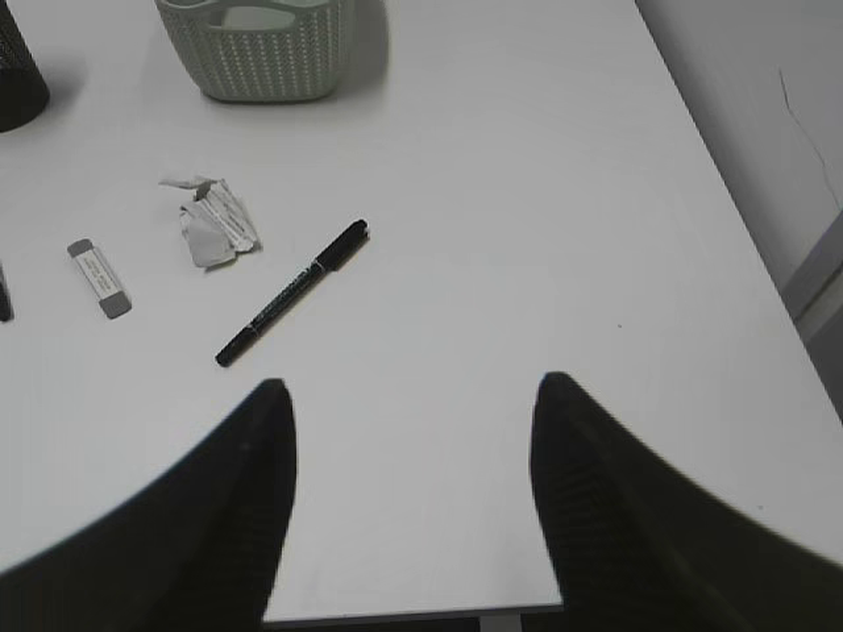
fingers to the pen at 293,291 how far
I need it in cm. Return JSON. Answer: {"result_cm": 30.2}
